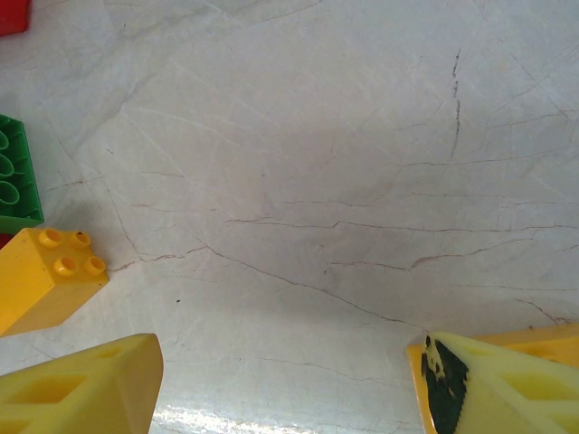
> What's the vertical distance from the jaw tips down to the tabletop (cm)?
5.7 cm
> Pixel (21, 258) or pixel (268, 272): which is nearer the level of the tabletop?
pixel (268, 272)
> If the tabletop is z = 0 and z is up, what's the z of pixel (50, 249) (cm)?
2.5 cm
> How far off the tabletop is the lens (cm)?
15.0 cm
